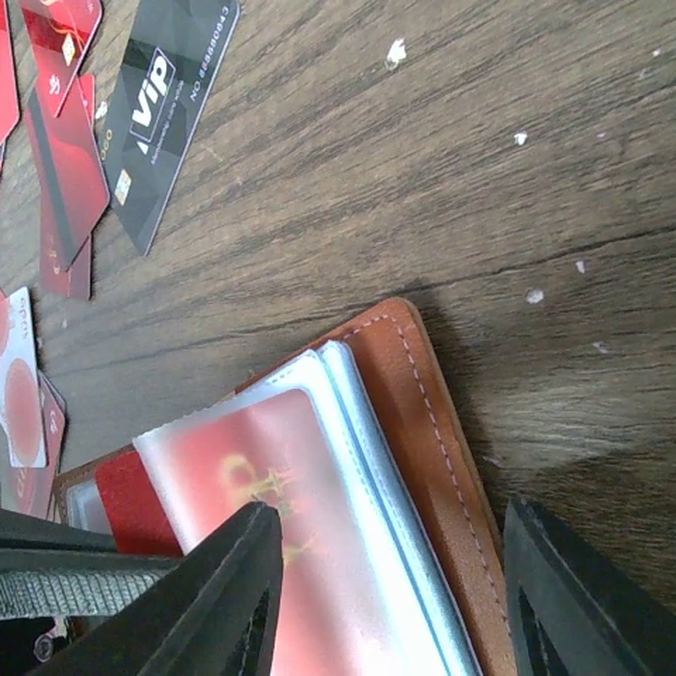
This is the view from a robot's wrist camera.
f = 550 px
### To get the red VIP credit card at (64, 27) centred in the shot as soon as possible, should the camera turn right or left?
left

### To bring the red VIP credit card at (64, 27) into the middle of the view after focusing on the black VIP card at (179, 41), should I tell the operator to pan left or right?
left

